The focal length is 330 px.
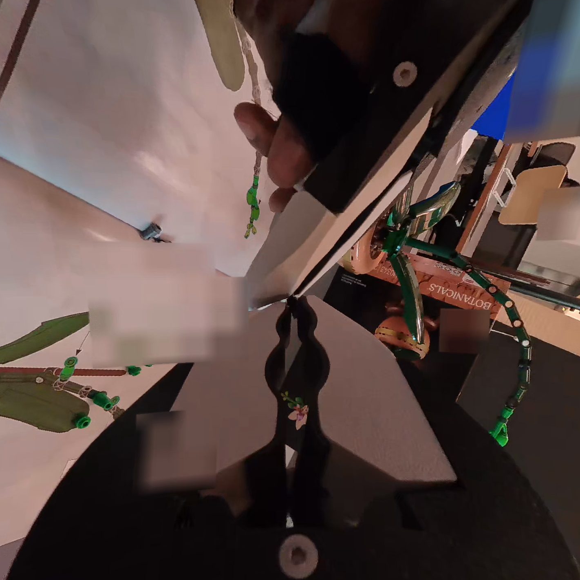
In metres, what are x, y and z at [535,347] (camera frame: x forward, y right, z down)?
(0.432, 0.338, 0.081)

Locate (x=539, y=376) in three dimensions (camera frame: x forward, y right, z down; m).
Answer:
(0.423, 0.339, 0.120)

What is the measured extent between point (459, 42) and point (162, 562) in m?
0.126

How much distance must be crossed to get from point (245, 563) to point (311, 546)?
0.033 ft

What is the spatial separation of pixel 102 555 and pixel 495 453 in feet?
0.246

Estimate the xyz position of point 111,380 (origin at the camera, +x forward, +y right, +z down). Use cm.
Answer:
(19.3, -10.6, 5.5)

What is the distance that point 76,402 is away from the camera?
179 millimetres

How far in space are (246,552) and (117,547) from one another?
22 mm

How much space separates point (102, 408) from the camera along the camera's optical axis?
0.194 metres

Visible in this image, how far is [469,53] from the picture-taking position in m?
0.094

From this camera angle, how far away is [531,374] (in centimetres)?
42.4

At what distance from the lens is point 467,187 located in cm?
192.5

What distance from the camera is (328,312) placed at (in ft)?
0.377

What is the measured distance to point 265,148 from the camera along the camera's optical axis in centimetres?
14.5

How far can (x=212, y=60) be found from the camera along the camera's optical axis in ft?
0.605

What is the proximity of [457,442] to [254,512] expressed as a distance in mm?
286

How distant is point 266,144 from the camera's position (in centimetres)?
14.4
